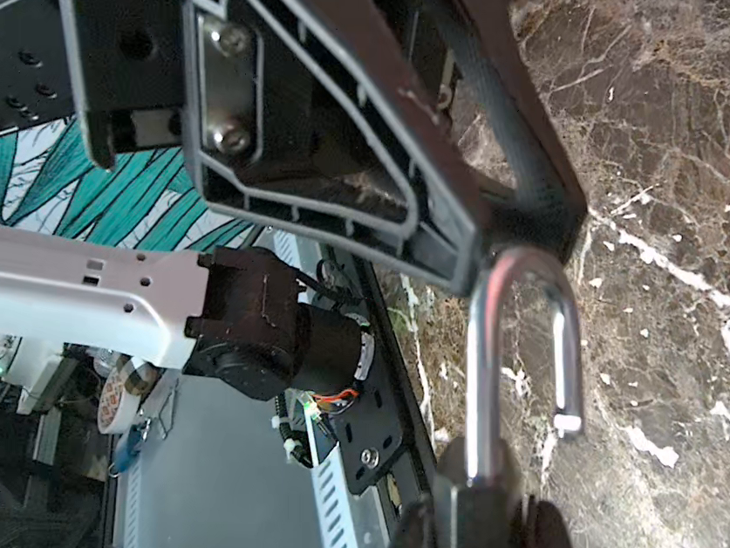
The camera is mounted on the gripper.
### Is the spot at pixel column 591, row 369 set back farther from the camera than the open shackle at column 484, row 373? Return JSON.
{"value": true}

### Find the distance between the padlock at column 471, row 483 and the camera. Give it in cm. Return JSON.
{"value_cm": 7.9}

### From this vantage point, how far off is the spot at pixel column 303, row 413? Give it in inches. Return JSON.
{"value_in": 22.3}

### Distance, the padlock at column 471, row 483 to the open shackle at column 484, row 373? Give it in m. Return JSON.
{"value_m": 0.013}

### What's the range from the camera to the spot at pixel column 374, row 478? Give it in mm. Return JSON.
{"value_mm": 459}

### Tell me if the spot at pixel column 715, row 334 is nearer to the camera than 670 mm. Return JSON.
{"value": true}

